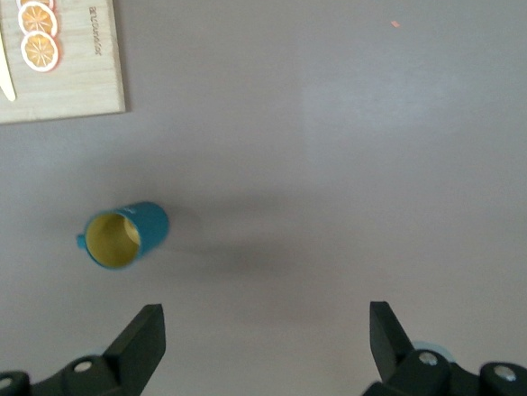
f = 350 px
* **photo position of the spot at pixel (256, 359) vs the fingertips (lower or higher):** Lower.
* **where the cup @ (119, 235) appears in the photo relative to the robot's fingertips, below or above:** Above.
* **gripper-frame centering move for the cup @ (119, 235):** Left by 250 mm, down by 67 mm.
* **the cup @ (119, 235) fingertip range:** 449 mm.
